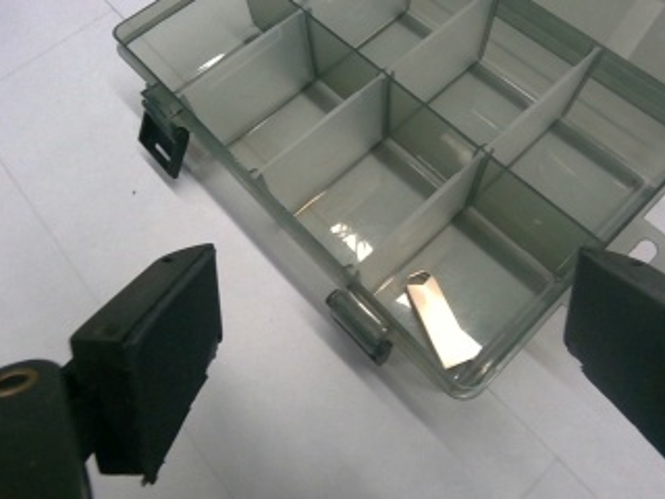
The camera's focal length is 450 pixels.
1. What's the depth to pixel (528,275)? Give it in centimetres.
about 17.4 centimeters
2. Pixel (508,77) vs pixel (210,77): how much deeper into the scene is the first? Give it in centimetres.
about 3.4 centimeters
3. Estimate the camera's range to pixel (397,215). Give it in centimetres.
about 19.0 centimeters
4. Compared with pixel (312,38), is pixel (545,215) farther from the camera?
no
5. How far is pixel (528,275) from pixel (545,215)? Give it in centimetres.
about 3.5 centimeters
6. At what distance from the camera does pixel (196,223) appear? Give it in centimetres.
about 19.9 centimeters
